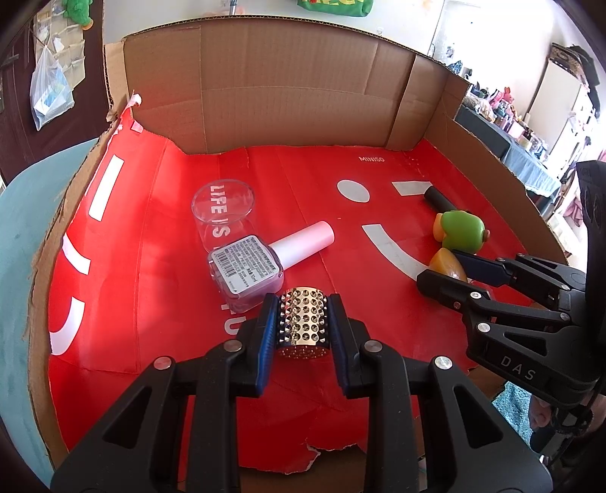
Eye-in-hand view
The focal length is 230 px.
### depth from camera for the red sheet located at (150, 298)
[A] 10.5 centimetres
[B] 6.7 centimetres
A

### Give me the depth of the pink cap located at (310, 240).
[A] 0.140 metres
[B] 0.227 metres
A

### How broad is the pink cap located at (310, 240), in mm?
16 millimetres

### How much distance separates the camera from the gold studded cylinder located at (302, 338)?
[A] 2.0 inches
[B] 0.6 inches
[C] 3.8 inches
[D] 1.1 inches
C

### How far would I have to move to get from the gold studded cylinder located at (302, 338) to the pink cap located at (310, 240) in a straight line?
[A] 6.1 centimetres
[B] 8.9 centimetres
A

